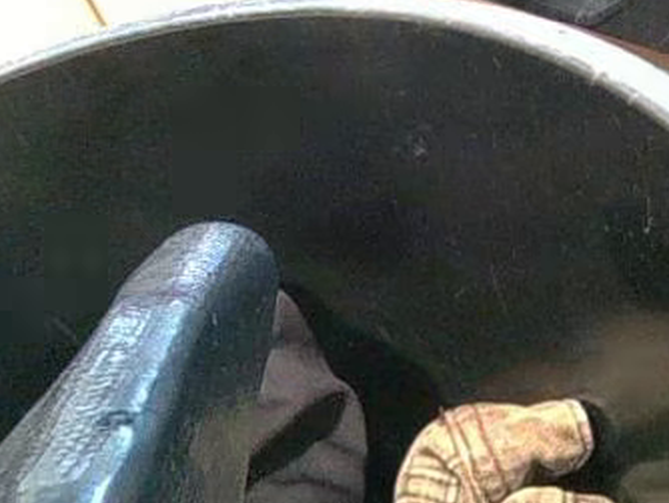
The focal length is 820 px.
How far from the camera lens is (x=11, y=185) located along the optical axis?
10.16 inches

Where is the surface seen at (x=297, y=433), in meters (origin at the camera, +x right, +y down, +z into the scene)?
(-0.010, 0.050, 0.233)

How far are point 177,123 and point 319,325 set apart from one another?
79mm

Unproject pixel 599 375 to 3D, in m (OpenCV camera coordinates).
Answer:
(0.067, 0.031, 0.202)

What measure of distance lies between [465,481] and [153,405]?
167 millimetres

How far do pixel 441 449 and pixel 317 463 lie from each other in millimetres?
35

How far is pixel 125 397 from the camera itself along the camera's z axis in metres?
0.068

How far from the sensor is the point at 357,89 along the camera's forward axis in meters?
0.203

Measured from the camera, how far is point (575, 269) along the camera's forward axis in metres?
0.191

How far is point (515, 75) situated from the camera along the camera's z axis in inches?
6.54

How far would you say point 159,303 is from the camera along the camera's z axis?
7.9cm

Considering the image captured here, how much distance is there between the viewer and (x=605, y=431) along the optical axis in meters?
0.205

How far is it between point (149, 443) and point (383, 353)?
19.9cm

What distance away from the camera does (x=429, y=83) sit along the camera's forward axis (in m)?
0.187

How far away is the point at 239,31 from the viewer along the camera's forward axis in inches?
8.29

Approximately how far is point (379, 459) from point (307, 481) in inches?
1.30

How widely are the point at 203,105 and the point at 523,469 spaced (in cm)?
13.0

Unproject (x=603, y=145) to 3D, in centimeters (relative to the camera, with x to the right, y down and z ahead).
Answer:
(5.3, -2.1, 15.4)
